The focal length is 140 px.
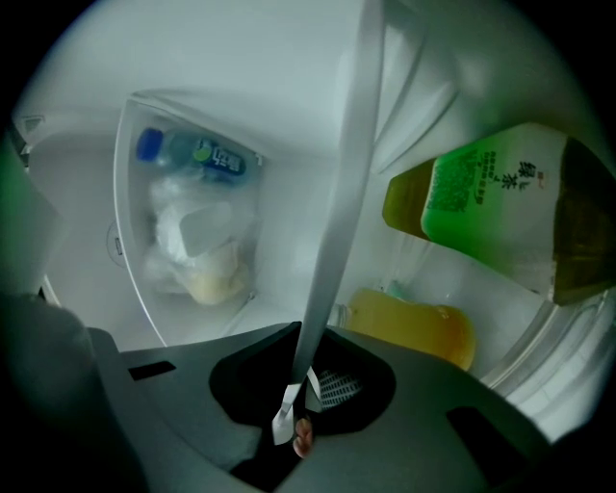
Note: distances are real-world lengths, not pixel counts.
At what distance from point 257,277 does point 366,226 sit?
0.315m

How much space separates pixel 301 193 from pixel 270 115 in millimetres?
185

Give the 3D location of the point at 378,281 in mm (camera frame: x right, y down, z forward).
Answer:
(168, 81, 318)

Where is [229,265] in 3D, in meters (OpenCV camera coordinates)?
(-0.162, 0.037, 0.279)

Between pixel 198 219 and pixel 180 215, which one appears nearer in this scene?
pixel 180 215

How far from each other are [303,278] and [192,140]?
1.135 feet

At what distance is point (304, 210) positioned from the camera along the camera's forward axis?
313mm

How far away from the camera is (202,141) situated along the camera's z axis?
5.64 inches

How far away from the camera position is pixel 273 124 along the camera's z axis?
0.145 metres

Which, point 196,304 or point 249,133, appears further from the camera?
point 196,304

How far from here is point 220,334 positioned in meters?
0.272

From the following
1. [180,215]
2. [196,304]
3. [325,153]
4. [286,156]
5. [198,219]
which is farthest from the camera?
[196,304]

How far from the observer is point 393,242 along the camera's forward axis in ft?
0.943

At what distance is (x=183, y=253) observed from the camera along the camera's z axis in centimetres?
16.9

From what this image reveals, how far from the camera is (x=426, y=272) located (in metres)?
0.205

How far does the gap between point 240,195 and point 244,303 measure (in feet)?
0.946

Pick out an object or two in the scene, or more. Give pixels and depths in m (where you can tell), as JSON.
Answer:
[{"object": "orange bottle", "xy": [414, 326]}, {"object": "strip", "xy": [342, 193], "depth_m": 0.048}, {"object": "green tea bottle", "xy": [490, 206]}]

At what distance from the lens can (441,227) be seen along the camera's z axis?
0.087 m
